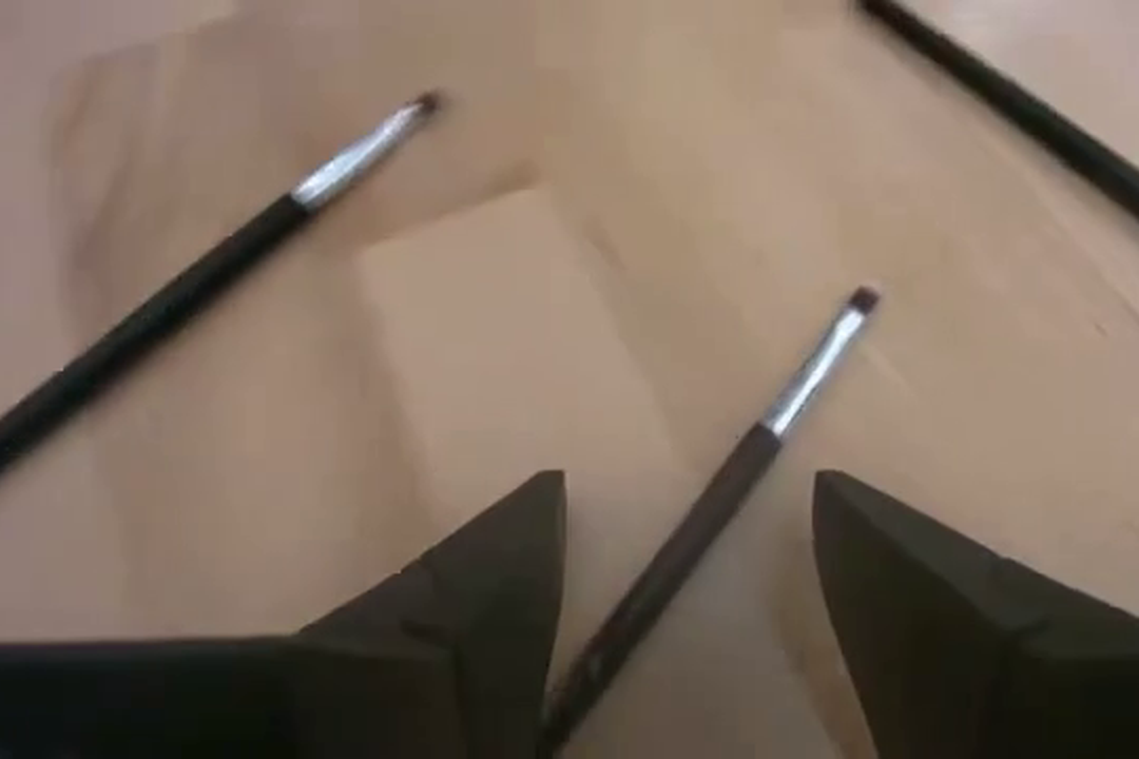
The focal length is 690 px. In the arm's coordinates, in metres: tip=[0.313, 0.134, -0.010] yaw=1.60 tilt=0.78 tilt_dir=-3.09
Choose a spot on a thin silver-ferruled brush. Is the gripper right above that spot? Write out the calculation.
Thin silver-ferruled brush: pixel (754, 452)
Where the gripper would land: (694, 511)
Error right in the picture: about 0.010 m
Error up in the picture: about 0.011 m
Picture right, in the arm's axes = (cos(yaw), sin(yaw)) = (cos(1.60), sin(1.60)) = (-0.029, 1.000)
Picture up, in the arm's axes = (-sin(yaw), cos(yaw)) = (-1.000, -0.029)
Move = error right * picture right + error up * picture up = 0.010 * (-0.029, 1.000) + 0.011 * (-1.000, -0.029) = (-0.011, 0.010) m
New position = tip + move = (0.313, 0.134) + (-0.011, 0.010) = (0.302, 0.144) m
Distance to move = sqrt((-0.011)^2 + 0.010^2) = 0.015 m
Lined up (within 0.02 m)? 0.015 < 0.02, so yes
